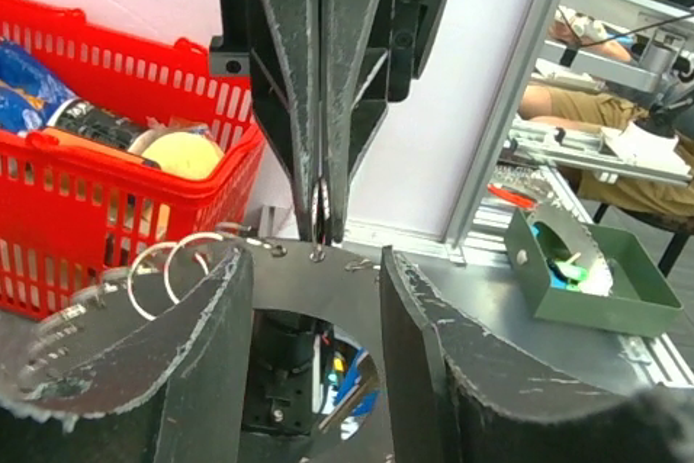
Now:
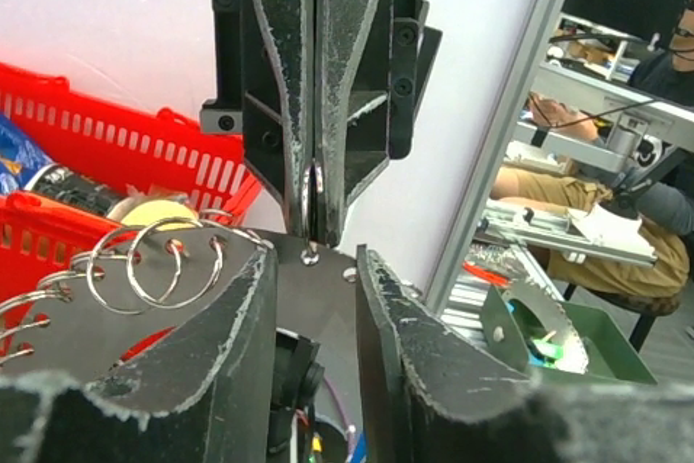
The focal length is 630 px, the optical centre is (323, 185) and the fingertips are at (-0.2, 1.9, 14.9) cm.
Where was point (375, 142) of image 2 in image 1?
[375, 94]
